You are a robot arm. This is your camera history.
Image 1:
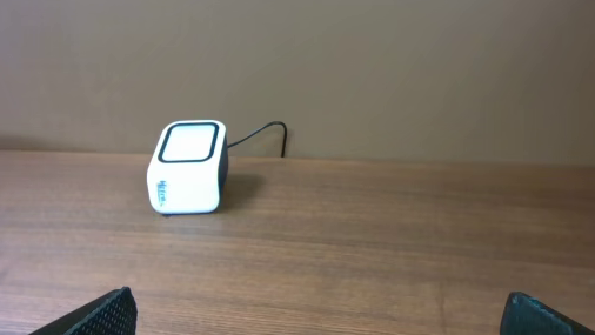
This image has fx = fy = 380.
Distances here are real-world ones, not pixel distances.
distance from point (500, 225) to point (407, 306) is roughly 0.186 m
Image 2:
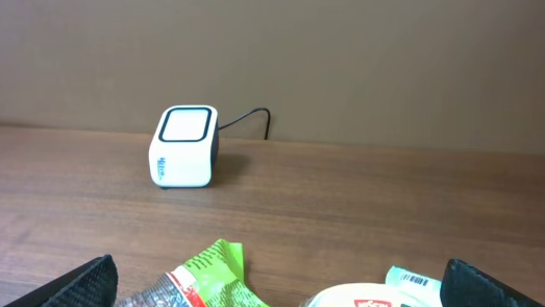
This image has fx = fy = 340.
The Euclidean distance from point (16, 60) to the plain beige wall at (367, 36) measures 0.678 m.
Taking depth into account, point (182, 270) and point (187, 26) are 0.439 m apart.
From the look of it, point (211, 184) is 0.507 m from the camera.
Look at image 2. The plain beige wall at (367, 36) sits 0.541 m from the camera.
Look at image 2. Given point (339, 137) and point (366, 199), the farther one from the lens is point (339, 137).
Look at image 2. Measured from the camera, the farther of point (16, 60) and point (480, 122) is point (16, 60).
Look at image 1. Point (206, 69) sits 0.610 m from the camera.
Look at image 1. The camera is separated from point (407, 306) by 0.336 m.
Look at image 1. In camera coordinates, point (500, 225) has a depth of 0.440 m.
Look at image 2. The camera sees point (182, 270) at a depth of 0.296 m.
